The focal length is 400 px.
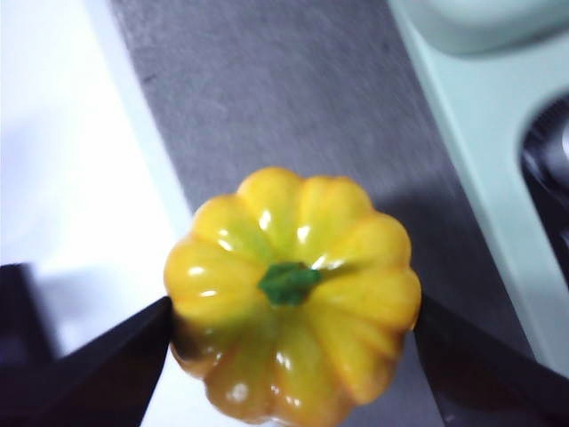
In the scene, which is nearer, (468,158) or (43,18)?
(468,158)

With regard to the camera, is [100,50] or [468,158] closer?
[468,158]

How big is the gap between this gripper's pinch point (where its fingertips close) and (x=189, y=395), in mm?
163

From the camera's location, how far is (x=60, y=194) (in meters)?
0.266

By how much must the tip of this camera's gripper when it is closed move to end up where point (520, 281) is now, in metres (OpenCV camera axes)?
(0.089, -0.002, 0.035)

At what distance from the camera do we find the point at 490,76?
0.517 feet

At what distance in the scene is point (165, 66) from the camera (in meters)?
0.249

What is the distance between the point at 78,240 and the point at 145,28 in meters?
0.143

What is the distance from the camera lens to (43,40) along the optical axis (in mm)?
267

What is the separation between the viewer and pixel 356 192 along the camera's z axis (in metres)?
0.113

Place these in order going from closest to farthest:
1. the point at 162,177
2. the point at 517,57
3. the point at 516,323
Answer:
the point at 517,57 → the point at 516,323 → the point at 162,177

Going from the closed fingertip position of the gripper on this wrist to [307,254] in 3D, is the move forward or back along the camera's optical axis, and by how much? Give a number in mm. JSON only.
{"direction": "back", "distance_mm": 17}

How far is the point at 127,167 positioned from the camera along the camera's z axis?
10.09 inches

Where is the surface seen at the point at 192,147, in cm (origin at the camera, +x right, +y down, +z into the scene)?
(-6.1, -4.0, 24.6)

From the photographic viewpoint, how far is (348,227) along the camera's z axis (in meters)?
0.108

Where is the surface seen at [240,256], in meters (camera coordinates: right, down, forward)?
(-0.013, 0.012, 0.105)

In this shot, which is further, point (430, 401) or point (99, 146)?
point (99, 146)

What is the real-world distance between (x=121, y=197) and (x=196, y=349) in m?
0.182

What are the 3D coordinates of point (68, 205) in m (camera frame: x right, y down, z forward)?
(-0.146, -0.005, 0.265)

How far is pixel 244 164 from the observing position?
9.42 inches

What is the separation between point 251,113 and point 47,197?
0.150m

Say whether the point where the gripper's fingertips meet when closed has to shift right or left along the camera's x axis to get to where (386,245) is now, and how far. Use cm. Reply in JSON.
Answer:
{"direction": "right", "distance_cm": 2.4}

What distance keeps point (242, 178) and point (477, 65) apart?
136 mm

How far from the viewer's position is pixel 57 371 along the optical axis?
0.080 metres

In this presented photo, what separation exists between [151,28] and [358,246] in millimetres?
218

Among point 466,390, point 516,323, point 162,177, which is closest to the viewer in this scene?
point 466,390

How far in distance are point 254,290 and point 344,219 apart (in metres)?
0.030
